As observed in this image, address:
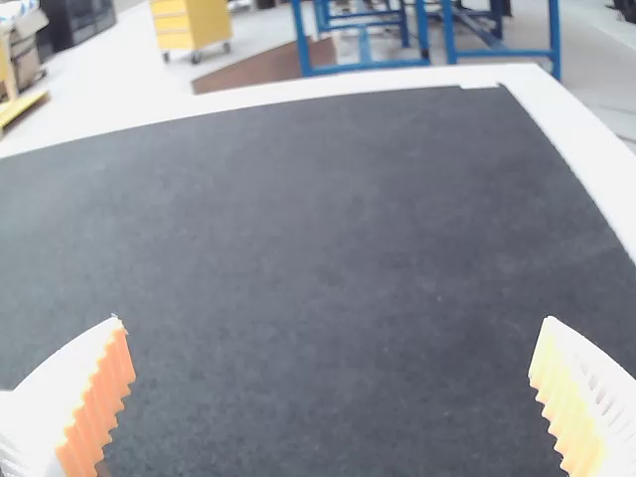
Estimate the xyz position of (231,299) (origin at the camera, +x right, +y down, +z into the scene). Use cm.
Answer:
(-8.0, 4.2, 46.1)

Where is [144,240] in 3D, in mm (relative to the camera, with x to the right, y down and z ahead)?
(-196, -10, 568)

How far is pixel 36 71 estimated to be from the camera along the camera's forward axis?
5678mm

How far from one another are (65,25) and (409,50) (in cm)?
548.5

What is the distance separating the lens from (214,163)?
2.347ft

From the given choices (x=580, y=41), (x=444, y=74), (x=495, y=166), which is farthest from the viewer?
(x=580, y=41)

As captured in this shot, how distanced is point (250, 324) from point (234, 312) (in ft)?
0.076

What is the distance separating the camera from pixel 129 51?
6030 millimetres

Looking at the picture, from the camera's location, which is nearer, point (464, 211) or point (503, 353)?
point (503, 353)

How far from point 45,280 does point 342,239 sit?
327mm

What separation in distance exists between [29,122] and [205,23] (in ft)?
6.612

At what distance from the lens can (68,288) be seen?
1.669 ft

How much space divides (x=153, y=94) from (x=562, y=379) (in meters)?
4.593

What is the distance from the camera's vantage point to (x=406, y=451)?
0.308 metres

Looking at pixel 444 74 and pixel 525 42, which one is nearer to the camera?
pixel 444 74

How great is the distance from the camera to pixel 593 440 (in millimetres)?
93

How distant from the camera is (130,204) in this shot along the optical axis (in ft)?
2.143

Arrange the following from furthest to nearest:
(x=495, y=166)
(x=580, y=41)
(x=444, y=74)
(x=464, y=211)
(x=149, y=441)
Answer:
(x=580, y=41) > (x=444, y=74) > (x=495, y=166) > (x=464, y=211) > (x=149, y=441)

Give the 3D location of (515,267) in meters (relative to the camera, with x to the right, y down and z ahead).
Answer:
(0.161, 0.015, 0.443)

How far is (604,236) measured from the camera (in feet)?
1.510

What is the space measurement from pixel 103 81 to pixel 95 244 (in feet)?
17.203

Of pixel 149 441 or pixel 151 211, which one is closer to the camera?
pixel 149 441

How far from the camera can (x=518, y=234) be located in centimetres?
48.5
